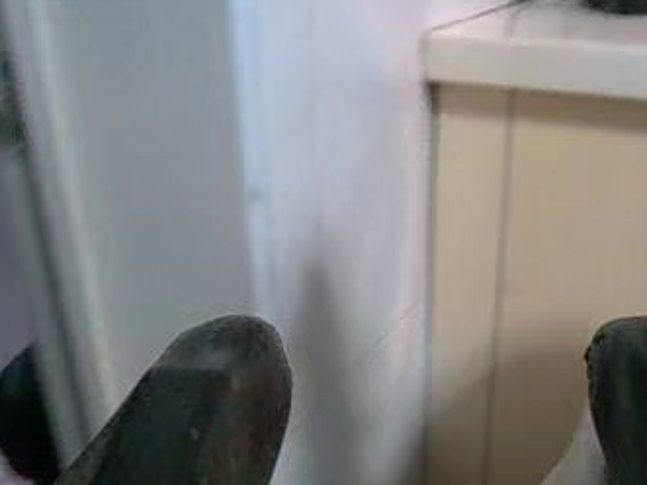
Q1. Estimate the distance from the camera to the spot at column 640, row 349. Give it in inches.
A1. 3.4 inches

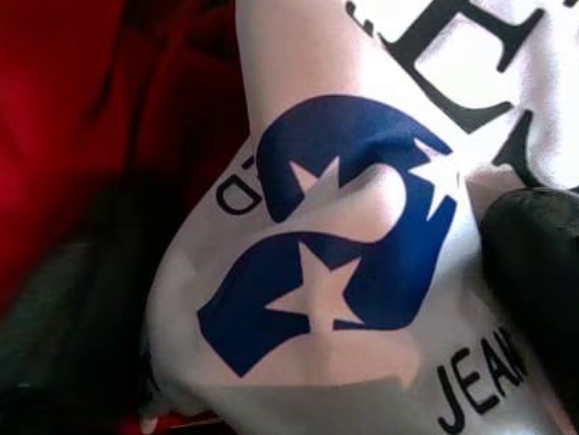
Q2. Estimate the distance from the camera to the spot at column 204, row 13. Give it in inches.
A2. 3.8 inches

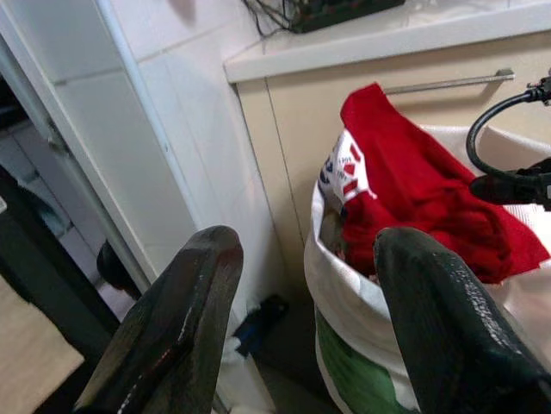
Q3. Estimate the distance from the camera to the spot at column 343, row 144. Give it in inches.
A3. 16.0 inches

